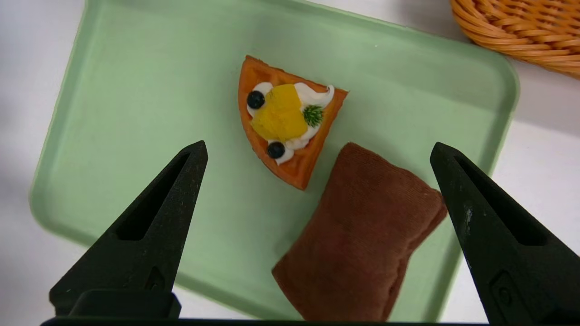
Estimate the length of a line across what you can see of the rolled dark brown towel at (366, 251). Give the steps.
Actual size ≈ 8.0 cm
Edge pixels: (310, 219), (405, 273)
Size in the image = √((405 − 310)² + (273 − 219)²) = 109 px
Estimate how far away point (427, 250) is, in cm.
24.1
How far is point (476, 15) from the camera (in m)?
0.205
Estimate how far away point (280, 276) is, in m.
0.219
